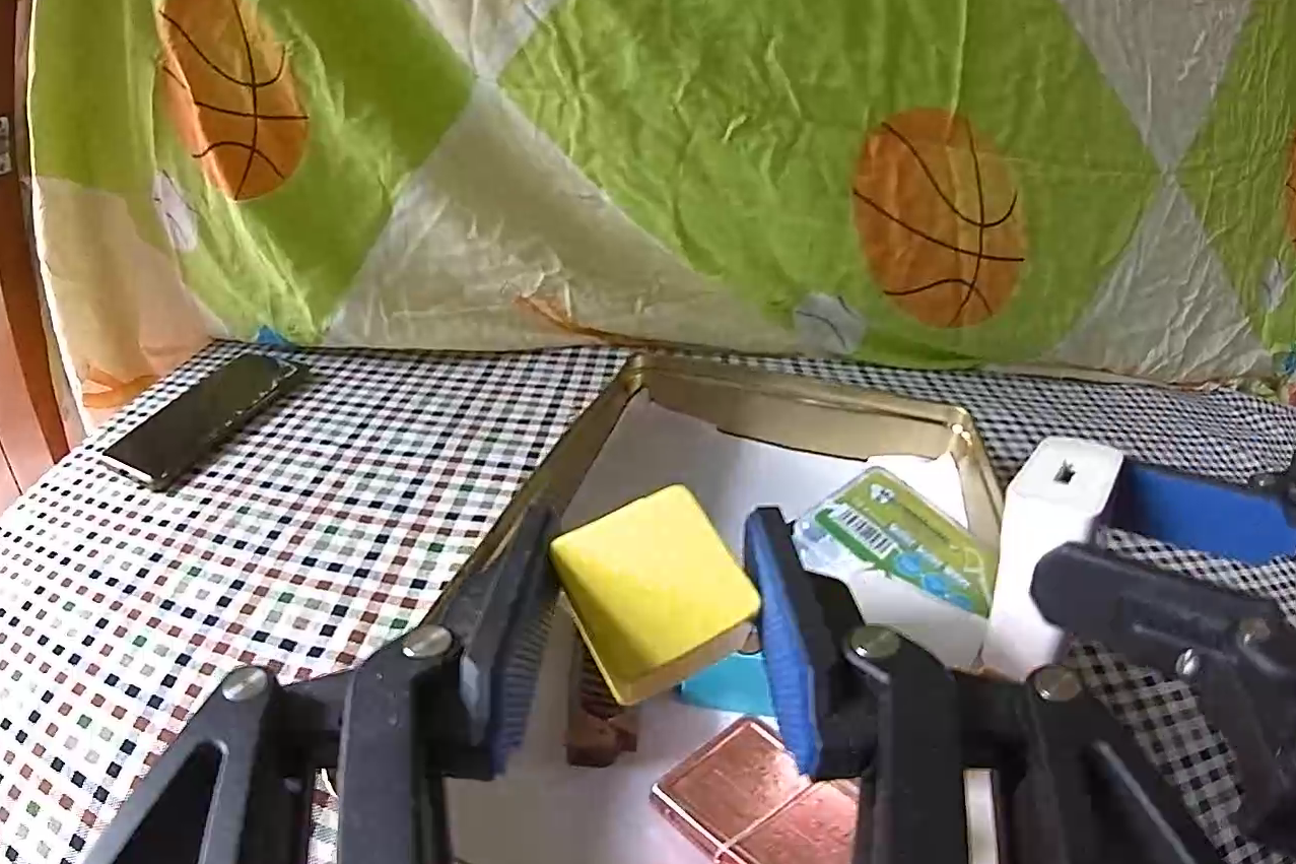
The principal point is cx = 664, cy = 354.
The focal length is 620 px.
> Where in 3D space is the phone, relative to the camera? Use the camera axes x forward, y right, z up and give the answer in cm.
29.5, -29.4, -4.5
